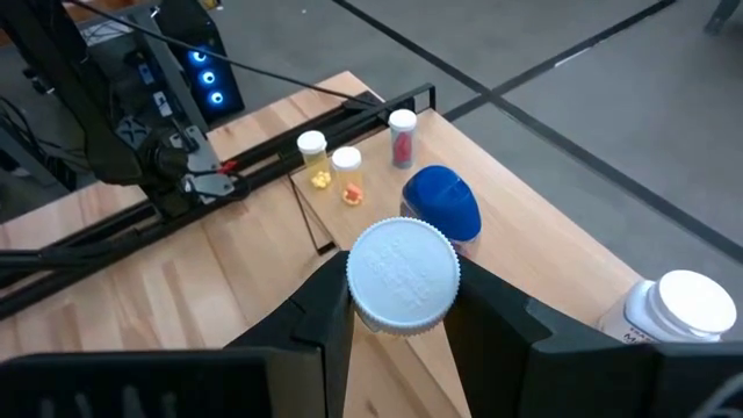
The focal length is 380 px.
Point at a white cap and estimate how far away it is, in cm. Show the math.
Position in the image: (403, 262)
Endpoints: (396, 334), (409, 218)
Apparent size = sqrt((409 - 396)**2 + (334 - 218)**2) = 117 px
Actual size ~ 2.7 cm
Depth = focal length * actual size / apparent size = 380 * 2.7 / 117 = 8.8 cm
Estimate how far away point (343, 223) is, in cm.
37.6
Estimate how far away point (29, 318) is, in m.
0.50
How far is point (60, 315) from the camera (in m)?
0.50
